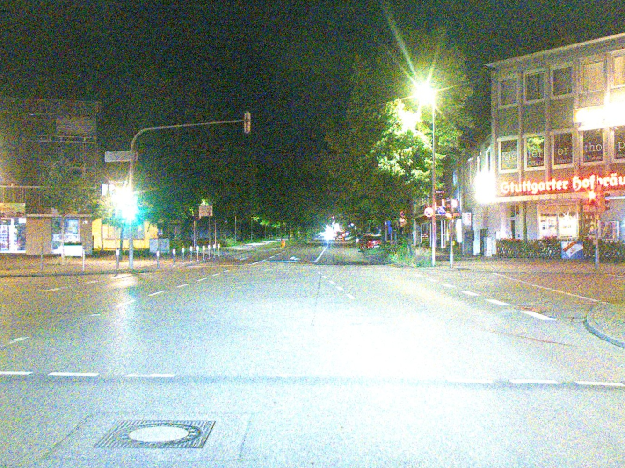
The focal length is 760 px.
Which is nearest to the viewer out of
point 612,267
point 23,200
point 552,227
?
point 612,267

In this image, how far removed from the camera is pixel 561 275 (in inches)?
1111

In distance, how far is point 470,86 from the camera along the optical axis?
39.7m

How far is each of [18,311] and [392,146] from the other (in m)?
25.7

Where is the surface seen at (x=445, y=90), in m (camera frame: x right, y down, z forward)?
(6.92, -7.11, 39.12)

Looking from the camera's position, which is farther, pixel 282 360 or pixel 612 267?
pixel 612 267

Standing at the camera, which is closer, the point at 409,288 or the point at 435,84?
the point at 409,288

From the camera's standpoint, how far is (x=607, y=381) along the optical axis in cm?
804

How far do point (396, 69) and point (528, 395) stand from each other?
36.1 meters

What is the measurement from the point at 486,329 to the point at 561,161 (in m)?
27.3

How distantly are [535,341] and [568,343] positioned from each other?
47 centimetres

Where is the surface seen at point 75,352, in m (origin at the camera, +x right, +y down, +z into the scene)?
(-2.99, 1.43, 9.57)

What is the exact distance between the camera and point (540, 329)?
40.7 feet

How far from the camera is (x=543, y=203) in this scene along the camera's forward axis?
4081 centimetres

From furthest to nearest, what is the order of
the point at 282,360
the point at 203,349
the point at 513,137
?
the point at 513,137, the point at 203,349, the point at 282,360

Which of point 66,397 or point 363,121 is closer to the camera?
point 66,397

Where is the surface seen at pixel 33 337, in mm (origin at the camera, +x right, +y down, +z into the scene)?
(-3988, 1422, 10902)

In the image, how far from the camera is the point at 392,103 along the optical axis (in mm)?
37261

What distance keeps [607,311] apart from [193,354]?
8549 mm

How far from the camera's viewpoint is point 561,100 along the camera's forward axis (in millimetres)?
37386

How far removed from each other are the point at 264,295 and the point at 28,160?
37.5 metres

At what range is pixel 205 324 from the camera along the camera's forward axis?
12661 millimetres

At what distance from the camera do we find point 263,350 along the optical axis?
9888 millimetres
